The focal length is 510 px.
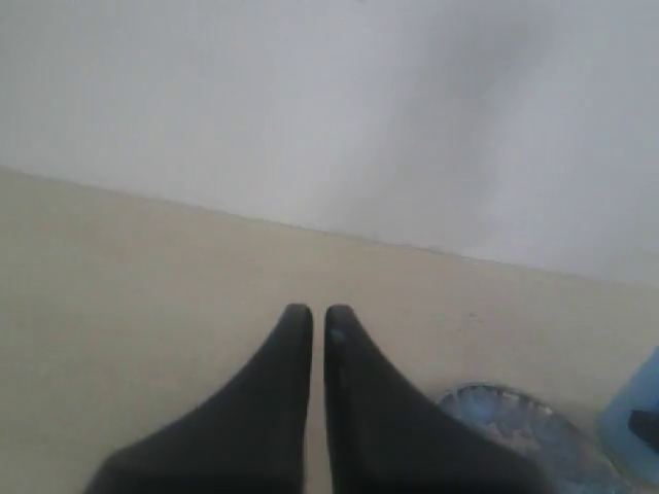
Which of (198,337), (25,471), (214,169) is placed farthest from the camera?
(214,169)

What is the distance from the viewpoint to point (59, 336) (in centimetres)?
41.3

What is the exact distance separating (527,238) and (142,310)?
19.20 inches

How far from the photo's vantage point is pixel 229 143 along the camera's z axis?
545mm

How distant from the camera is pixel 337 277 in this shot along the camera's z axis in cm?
58.0

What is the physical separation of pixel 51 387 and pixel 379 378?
0.37 m

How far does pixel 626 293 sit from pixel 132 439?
0.69 m

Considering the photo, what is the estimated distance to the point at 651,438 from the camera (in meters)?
0.44

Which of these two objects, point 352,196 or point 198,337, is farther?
point 352,196

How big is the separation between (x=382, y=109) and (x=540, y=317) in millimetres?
330

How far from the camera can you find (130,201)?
576 mm

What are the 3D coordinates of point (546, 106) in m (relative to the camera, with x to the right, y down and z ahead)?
(0.237, -0.127, 0.554)

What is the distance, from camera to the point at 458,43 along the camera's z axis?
0.50m

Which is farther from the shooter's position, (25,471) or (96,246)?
(96,246)

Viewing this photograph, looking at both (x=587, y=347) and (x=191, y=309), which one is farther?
(x=587, y=347)

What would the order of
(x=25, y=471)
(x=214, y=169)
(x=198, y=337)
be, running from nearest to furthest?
(x=25, y=471)
(x=198, y=337)
(x=214, y=169)

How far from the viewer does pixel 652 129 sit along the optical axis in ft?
1.92

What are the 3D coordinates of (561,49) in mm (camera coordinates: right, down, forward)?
(236, -175, 516)

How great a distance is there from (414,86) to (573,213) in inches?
11.43

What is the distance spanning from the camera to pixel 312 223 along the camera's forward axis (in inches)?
24.66

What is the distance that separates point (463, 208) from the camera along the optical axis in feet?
2.08

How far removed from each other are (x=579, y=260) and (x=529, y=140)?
233mm

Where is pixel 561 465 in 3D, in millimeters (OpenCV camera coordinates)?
(208, 214, 454)
